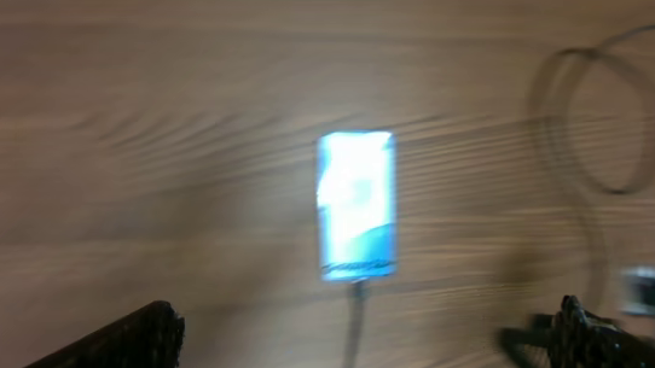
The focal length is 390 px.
wondering how long the phone near x=354, y=159 is
No need to be exact.
about 161 millimetres
